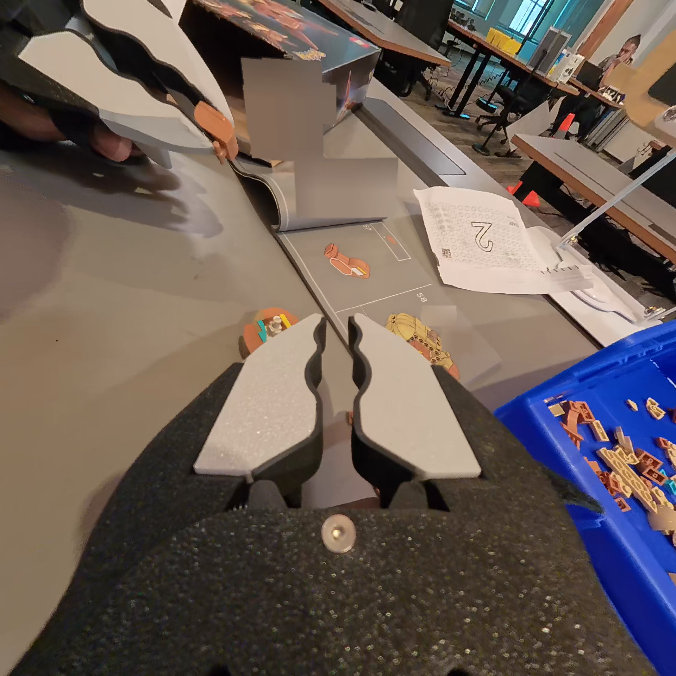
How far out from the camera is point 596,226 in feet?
4.956

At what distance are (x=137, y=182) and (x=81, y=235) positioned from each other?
0.246 feet

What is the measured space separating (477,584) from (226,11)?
19.42 inches

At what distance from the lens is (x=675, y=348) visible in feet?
0.785

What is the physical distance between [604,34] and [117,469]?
7652 millimetres

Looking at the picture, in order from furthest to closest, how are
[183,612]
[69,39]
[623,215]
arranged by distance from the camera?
1. [623,215]
2. [69,39]
3. [183,612]

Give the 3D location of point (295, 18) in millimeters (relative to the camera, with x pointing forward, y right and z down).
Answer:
(395, -59, -446)

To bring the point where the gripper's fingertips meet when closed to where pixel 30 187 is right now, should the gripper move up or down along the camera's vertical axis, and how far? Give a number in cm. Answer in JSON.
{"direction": "up", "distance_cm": 9.7}

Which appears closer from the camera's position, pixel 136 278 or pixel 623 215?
pixel 136 278

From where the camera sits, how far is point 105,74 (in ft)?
0.486

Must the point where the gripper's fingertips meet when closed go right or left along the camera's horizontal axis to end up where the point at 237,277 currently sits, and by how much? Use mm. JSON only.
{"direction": "left", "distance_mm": 75}

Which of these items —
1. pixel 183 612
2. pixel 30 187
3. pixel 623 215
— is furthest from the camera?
pixel 623 215

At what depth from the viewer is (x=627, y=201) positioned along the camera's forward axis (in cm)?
129.7

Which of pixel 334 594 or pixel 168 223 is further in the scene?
pixel 168 223

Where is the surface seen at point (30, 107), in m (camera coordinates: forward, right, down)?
(0.180, -0.195, -0.146)

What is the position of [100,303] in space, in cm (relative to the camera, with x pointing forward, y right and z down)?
(17.1, -14.3, -2.1)

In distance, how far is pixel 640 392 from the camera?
0.274 meters

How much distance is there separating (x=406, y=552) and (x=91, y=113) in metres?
0.232

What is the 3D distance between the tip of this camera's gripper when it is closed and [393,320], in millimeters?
101

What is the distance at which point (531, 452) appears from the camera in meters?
0.161

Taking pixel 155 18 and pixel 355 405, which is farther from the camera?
pixel 155 18

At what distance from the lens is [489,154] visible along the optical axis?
138.82 inches

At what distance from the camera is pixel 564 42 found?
2.718m

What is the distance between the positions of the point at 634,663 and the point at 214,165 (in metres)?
0.364

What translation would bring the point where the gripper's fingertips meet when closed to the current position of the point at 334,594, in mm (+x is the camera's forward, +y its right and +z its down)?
(-101, 0, 48)

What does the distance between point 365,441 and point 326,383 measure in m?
0.117

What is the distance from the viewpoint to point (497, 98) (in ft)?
16.352
